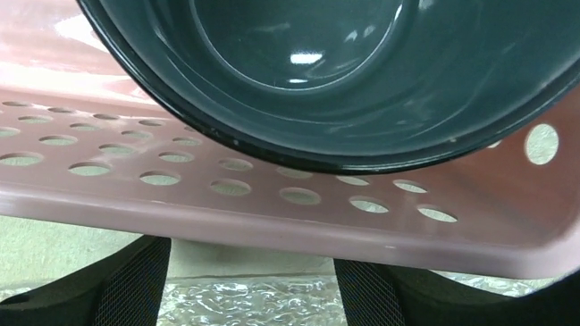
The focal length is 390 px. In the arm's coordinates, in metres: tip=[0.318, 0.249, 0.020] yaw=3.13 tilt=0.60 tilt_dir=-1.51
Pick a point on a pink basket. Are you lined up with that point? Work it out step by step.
Pink basket: at (98, 163)
Going straight down, the gripper lands at: (252, 222)
Error right in the picture ≈ -0.030 m
Error up in the picture ≈ 0.038 m
Picture right, in the arm's axes = (cos(yaw), sin(yaw)) = (cos(3.13), sin(3.13)) = (-1.000, 0.012)
Picture up, in the arm's axes = (-sin(yaw), cos(yaw)) = (-0.012, -1.000)
Move = error right * picture right + error up * picture up = -0.030 * (-1.000, 0.012) + 0.038 * (-0.012, -1.000) = (0.030, -0.038) m
Goal = tip + move = (0.318, 0.249) + (0.030, -0.038) = (0.348, 0.211) m
Length of the move = sqrt(0.030^2 + (-0.038)^2) = 0.048 m
Lined up (within 0.02 m)? 0.048 >= 0.02, so no
